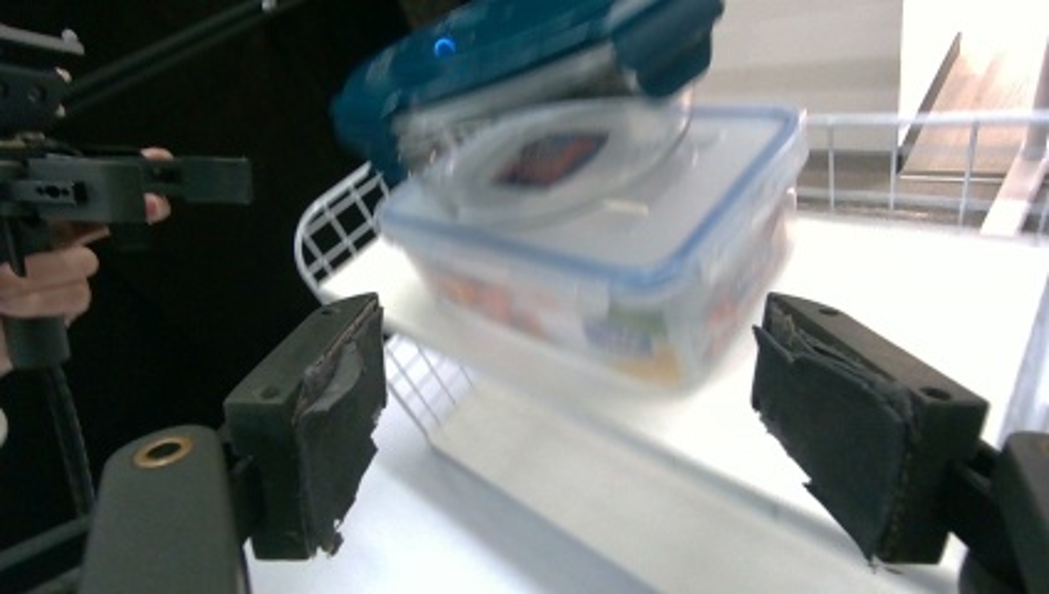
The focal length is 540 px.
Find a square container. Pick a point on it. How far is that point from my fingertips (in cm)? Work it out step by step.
Where the fingertips would meet: pixel (566, 328), depth ≈ 11.2 cm
Square container: pixel (592, 228), depth ≈ 22.0 cm
Forward = object depth − fingertip depth = 22.0 − 11.2 = 10.8 cm
Right of the fingertips ≈ 1.9 cm
Down from the fingertips ≈ -3.4 cm
Straight-line distance = √(forward² + right² + down²) = √(10.8² + 1.9² + (-3.4)²) = 11.5 cm
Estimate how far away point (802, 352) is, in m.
0.085
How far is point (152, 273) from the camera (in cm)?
110.7
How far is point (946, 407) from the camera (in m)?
0.064
